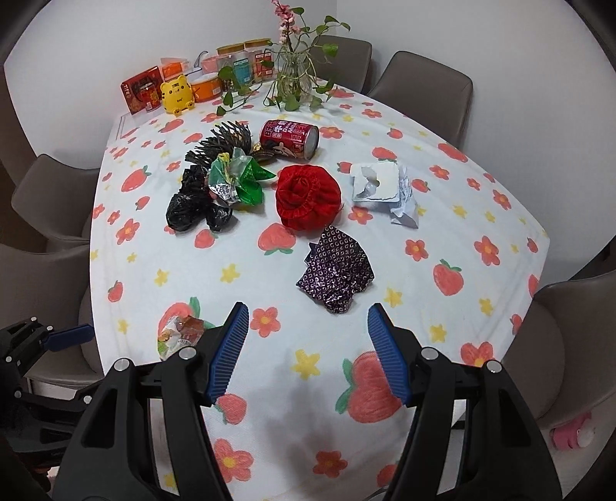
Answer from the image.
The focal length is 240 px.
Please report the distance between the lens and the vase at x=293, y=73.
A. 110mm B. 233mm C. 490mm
C. 490mm

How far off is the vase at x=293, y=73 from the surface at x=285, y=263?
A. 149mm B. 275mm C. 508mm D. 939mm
C. 508mm

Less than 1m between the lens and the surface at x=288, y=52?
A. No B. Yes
B. Yes

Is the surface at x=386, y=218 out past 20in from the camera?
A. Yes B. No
B. No

